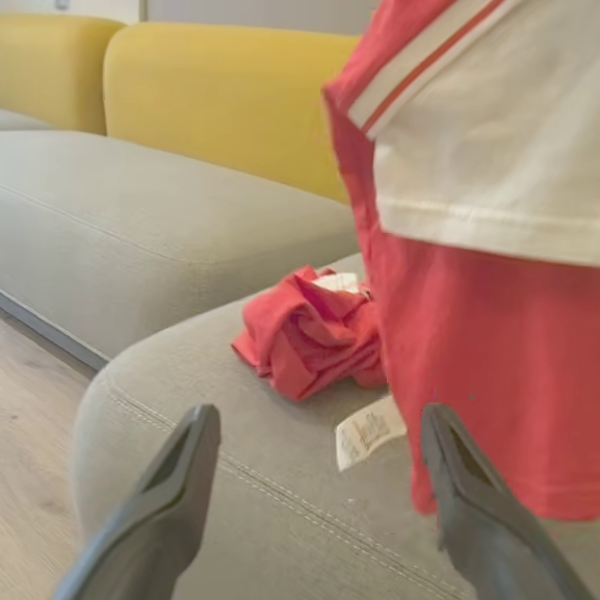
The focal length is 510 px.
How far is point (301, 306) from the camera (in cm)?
35.9
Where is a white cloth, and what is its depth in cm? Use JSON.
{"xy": [532, 105], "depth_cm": 19.0}
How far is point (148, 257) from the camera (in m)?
0.77
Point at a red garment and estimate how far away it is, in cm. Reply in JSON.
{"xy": [307, 344], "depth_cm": 38.0}
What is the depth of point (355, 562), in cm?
33.5
